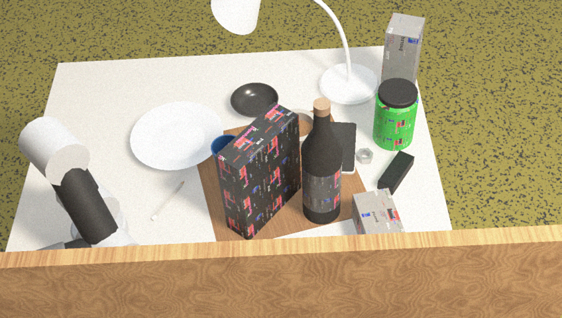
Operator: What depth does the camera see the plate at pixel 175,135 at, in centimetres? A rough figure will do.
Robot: 151 centimeters
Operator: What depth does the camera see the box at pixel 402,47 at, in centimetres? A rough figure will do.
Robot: 141 centimeters
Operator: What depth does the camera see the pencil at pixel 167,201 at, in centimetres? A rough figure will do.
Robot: 138 centimeters
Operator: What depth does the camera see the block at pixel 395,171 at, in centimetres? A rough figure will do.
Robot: 138 centimeters
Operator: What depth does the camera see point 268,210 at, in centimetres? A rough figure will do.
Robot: 132 centimeters
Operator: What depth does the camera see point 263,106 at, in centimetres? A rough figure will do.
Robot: 156 centimeters
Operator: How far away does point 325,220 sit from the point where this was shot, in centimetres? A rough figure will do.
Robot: 133 centimeters
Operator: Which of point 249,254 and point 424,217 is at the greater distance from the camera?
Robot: point 424,217
